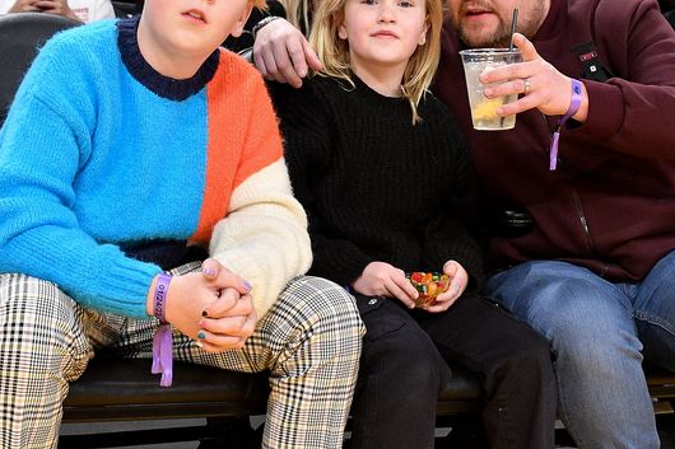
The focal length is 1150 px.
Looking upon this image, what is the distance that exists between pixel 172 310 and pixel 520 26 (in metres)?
1.08

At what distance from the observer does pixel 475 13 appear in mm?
2345

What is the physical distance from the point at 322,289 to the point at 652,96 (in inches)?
30.0

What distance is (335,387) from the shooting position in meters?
1.78

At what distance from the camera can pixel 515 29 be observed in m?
2.11

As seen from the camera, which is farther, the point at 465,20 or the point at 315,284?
the point at 465,20

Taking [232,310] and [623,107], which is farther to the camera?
[623,107]

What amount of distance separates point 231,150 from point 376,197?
33cm

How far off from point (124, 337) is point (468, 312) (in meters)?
0.63

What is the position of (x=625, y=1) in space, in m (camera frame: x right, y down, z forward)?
(0.60, -0.46, 2.40)

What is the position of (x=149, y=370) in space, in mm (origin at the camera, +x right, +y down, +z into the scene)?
(-285, 223, 1754)

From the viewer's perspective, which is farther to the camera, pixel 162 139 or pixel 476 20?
pixel 476 20

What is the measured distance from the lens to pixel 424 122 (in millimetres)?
2216

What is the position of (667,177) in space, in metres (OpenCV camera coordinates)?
(0.67, -0.10, 2.33)

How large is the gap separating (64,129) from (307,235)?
44cm

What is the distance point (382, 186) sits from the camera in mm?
2155

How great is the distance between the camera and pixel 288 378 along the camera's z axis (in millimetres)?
1779

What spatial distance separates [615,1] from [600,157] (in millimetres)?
342

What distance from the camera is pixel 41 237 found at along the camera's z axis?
1701 millimetres

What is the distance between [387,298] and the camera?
2020 millimetres

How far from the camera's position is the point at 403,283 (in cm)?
201
